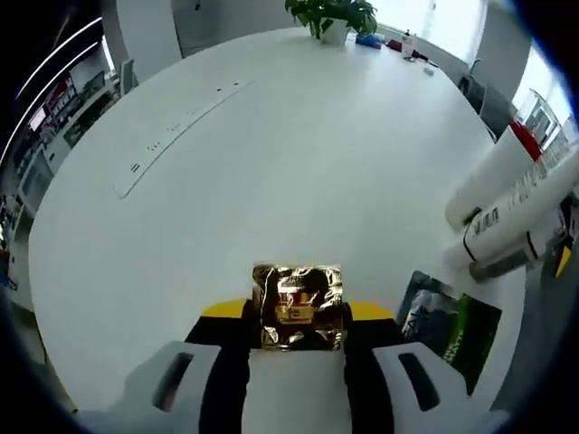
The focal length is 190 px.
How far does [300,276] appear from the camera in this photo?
13.1 cm

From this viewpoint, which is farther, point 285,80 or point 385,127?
point 285,80

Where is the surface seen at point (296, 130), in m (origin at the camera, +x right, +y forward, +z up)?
(0.004, 0.208, 0.101)

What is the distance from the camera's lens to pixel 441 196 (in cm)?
16.9

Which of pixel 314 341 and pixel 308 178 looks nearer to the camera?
pixel 314 341

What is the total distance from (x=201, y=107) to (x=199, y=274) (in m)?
0.264

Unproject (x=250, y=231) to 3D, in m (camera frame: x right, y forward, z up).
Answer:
(-0.034, 0.149, -0.012)

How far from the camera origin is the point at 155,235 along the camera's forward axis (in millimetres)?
145

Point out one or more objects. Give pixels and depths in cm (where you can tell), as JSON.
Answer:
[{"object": "potted plant", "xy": [329, 16]}, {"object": "crinkled gold foil sachet", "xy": [298, 306], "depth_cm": 12.1}, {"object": "white table", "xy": [271, 163], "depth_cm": 18.3}, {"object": "red collar", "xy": [526, 144]}]

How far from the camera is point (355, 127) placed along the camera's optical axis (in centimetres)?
21.6

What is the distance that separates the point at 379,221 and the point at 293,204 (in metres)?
0.076

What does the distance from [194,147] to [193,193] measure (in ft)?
0.238

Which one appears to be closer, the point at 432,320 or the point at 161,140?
the point at 432,320

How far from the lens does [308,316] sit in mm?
117

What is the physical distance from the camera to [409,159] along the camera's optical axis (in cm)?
19.3

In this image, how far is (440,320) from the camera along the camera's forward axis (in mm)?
105

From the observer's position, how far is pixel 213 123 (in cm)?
22.1
